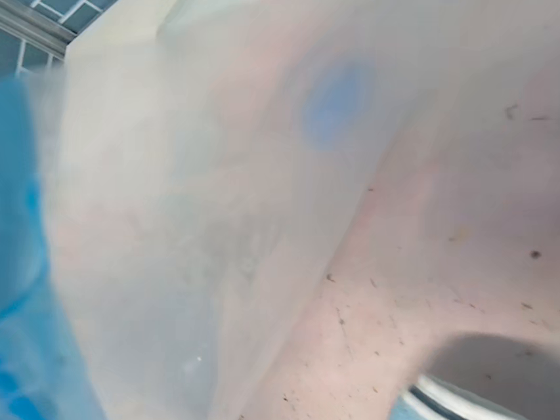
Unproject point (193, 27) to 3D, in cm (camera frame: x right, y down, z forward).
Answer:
(-8.4, -15.5, 43.9)

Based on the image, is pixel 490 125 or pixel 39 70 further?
pixel 39 70

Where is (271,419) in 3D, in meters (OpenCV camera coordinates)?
(-0.005, 0.120, 0.257)

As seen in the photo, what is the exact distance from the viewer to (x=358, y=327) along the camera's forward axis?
0.238m

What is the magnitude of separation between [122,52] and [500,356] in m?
0.498

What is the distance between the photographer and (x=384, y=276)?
0.776 ft

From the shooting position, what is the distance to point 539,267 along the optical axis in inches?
7.61

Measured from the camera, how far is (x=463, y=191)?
0.223 m

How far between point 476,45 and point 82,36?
22.89 inches

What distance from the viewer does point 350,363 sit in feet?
0.770

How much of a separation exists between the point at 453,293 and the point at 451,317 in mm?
11

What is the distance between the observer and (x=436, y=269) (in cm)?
22.0

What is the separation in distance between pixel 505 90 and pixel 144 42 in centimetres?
39.2

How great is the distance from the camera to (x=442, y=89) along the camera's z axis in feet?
0.809

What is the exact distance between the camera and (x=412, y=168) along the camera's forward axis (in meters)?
0.245

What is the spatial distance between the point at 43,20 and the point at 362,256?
64.4cm

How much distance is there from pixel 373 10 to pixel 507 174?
5.25 inches

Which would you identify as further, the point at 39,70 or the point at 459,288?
the point at 39,70

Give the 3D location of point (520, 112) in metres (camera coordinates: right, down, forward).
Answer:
(0.105, -0.038, 0.218)

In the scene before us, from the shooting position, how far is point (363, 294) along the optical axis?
24.1 centimetres
